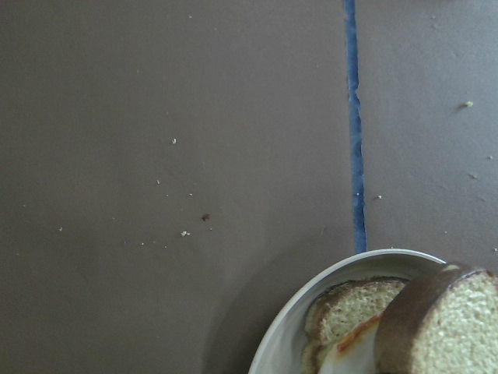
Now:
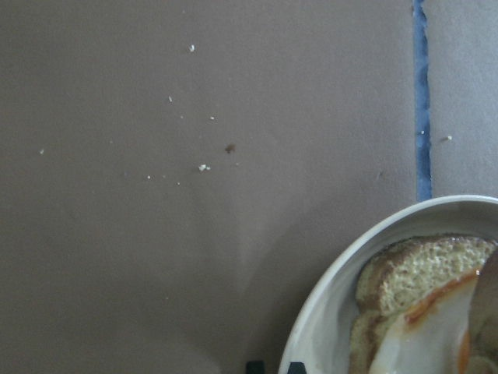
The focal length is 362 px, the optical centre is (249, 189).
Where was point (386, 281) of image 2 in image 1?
[324, 318]
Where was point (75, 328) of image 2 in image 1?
[88, 363]
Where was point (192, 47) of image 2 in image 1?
[174, 140]
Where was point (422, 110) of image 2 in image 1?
[357, 176]
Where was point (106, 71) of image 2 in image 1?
[108, 164]
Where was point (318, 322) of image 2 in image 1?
[275, 350]
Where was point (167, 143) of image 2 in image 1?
[156, 216]
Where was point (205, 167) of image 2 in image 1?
[185, 233]
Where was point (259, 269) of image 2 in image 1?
[229, 310]
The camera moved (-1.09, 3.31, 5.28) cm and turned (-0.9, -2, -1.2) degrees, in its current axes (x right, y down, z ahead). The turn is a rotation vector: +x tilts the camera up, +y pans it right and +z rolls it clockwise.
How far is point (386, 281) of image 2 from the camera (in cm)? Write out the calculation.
Same point in image 1: (324, 318)
Lens distortion: small
Corrected for the turn = (324, 318) rotated by (0.9, 2, 1.2) degrees = (334, 314)
Shift in x = 334 - 386 = -52 px
Pixels from centre = 334 - 249 = 85 px
Depth = (focal length * move right - pixels from centre * move ahead) / shift = (362 * (-1.09) - 85 * 5.28) / (-52) = (-394.58 - 448.8) / (-52) = -843.38 / (-52) = 16.2 cm
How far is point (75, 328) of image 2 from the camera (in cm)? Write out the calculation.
Same point in image 1: (88, 363)
Lens distortion: small
Corrected for the turn = (88, 363) rotated by (0.9, 2, 1.2) degrees = (101, 350)
Shift in x = 101 - 75 = 26 px
Pixels from centre = 101 - 249 = -148 px
Depth = (focal length * move right - pixels from centre * move ahead) / shift = (362 * (-1.09) - (-148) * 5.28) / 26 = (-394.58 - (-781.44)) / 26 = 386.86 / 26 = 14.9 cm
